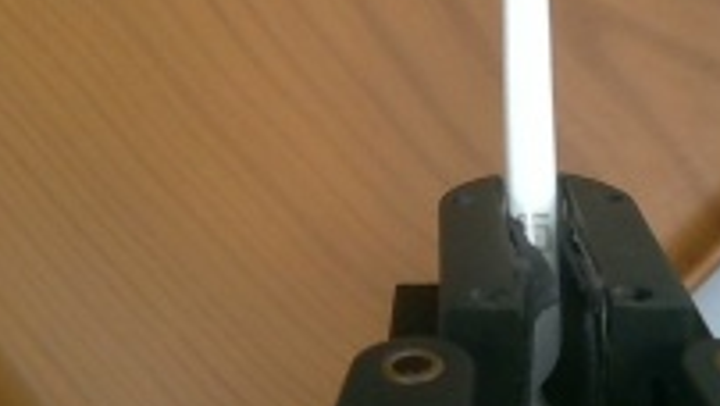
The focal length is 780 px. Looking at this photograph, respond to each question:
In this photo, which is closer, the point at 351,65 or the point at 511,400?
the point at 511,400

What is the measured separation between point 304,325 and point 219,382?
2.0 centimetres

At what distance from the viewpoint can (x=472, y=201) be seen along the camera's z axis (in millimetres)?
100

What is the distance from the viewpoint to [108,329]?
16.5 centimetres

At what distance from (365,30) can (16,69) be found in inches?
3.12

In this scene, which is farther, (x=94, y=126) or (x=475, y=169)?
(x=94, y=126)

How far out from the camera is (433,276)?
153 mm

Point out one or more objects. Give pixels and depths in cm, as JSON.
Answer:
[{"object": "tray", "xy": [158, 40], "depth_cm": 17.8}]

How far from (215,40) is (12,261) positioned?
63 mm

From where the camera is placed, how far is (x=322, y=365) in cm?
15.4

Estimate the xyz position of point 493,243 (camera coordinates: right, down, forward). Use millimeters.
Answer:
(16, 5, 88)

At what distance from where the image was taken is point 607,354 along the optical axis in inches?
2.92

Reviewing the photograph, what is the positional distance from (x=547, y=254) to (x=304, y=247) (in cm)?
7.5

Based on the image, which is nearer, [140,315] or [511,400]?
[511,400]

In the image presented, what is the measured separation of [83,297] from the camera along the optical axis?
168mm

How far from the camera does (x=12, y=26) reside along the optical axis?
0.187 metres

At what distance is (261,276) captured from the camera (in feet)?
0.527

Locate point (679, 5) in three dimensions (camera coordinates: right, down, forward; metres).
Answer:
(0.067, -0.042, 0.154)
